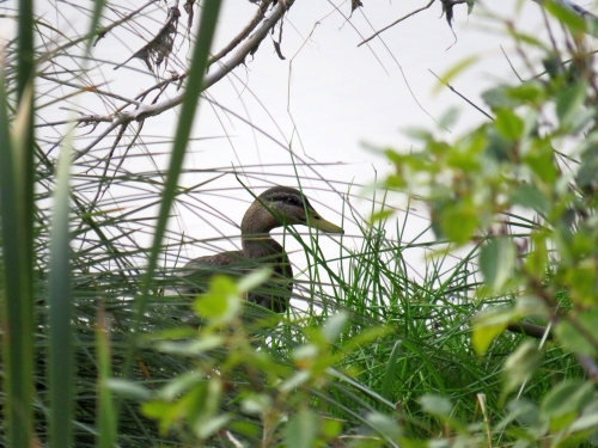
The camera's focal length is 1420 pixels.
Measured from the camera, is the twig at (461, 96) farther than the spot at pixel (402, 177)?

Yes.

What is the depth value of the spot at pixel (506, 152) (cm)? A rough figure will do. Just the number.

85

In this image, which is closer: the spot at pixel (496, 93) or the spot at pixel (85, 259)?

spot at pixel (496, 93)

